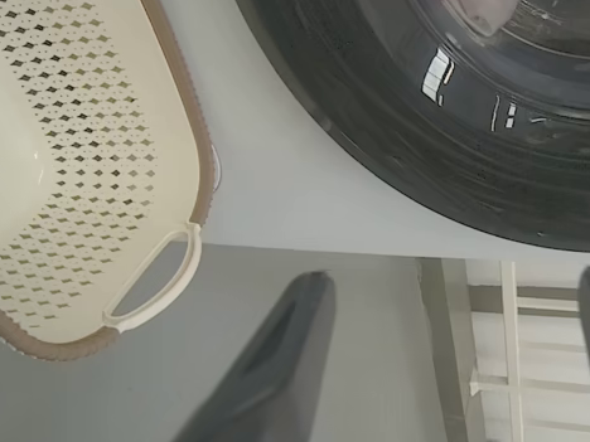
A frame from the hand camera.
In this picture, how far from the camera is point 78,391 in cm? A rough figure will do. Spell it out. sixty-five centimetres
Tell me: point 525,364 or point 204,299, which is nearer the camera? point 204,299
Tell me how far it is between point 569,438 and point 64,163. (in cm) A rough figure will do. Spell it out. one hundred eighty-three centimetres
